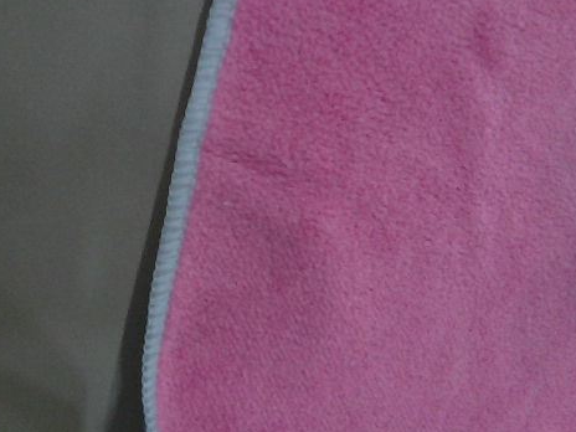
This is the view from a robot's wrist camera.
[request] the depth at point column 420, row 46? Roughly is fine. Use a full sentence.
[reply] Relative to the camera, point column 420, row 46 sits at a depth of 18 cm.
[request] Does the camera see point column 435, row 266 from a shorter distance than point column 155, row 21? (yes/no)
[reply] no
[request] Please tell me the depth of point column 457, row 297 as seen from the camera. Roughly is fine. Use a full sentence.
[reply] The depth at point column 457, row 297 is 20 cm.
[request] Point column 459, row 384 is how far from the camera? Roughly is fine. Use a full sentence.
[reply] The camera's distance to point column 459, row 384 comes out to 21 cm.
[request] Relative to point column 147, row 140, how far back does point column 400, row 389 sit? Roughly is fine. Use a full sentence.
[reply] The front-to-back separation from point column 147, row 140 back to point column 400, row 389 is 4 cm.
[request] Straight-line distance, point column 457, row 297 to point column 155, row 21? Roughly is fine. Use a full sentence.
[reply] A straight line from point column 457, row 297 to point column 155, row 21 would be 13 cm long.
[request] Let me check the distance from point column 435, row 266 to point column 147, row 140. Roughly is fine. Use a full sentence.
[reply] Going straight from point column 435, row 266 to point column 147, row 140 covers 10 cm.
